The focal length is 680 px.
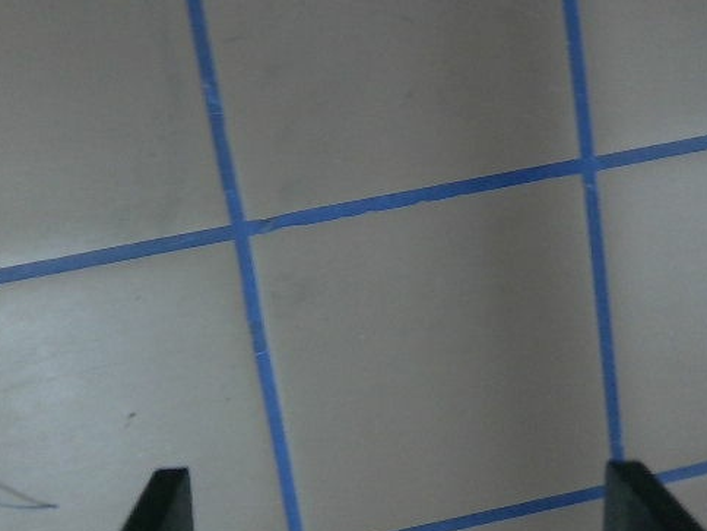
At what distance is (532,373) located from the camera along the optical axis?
486 millimetres

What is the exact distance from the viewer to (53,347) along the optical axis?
1.462ft

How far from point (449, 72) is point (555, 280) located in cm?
16.0

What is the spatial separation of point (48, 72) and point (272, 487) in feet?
1.03

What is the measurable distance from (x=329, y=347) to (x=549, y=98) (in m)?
0.22

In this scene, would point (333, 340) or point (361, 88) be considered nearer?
point (361, 88)

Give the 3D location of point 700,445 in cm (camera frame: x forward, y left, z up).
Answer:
(51.2, -25.7, -13.3)

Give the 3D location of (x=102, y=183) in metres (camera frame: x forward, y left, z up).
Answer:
(0.426, 0.159, 0.052)

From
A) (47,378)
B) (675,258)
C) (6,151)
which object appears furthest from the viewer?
(675,258)

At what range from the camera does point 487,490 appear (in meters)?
0.50

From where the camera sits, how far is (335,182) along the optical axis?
1.450 ft

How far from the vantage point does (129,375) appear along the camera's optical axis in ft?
1.49

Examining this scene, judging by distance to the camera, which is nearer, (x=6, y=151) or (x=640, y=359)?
(x=6, y=151)

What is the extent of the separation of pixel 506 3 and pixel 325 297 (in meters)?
0.22

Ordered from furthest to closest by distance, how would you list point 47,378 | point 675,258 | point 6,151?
point 675,258, point 47,378, point 6,151

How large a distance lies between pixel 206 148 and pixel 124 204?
6.3 centimetres

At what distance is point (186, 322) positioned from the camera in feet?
1.48

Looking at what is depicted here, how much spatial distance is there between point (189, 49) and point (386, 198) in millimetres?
156

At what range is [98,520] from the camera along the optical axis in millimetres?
475

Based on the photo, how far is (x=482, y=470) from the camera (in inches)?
19.60

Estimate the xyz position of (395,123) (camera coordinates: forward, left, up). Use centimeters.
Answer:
(43.8, -2.7, 9.2)

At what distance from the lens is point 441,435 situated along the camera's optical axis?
19.25 inches

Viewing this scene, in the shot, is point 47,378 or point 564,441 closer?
point 47,378
